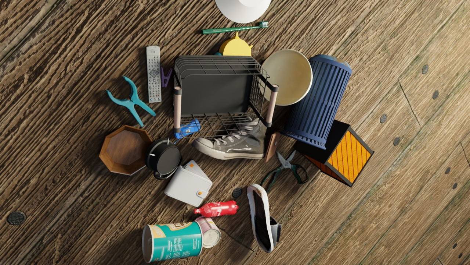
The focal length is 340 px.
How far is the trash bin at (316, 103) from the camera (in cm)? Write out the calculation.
Endpoints: (333, 56), (302, 142)
True size ≈ 26.4 cm
Apparent size = sqrt((333 - 302)^2 + (142 - 56)^2) = 91 px
Distance from the camera = focal length * true size / apparent size = 340 * 26.4 / 91 = 98.6 cm
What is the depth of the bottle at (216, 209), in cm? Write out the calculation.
Endpoints: (193, 211), (238, 206)
True size ≈ 13.6 cm
Apparent size = sqrt((238 - 193)^2 + (211 - 206)^2) = 45 px
Distance from the camera = focal length * true size / apparent size = 340 * 13.6 / 45 = 102.8 cm
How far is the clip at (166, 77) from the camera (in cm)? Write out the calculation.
Endpoints: (162, 67), (163, 87)
True size ≈ 5.0 cm
Apparent size = sqrt((163 - 162)^2 + (87 - 67)^2) = 20 px
Distance from the camera = focal length * true size / apparent size = 340 * 5.0 / 20 = 85.0 cm
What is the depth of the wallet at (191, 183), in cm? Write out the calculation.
Endpoints: (194, 160), (172, 198)
True size ≈ 12.1 cm
Apparent size = sqrt((194 - 172)^2 + (198 - 160)^2) = 44 px
Distance from the camera = focal length * true size / apparent size = 340 * 12.1 / 44 = 93.5 cm
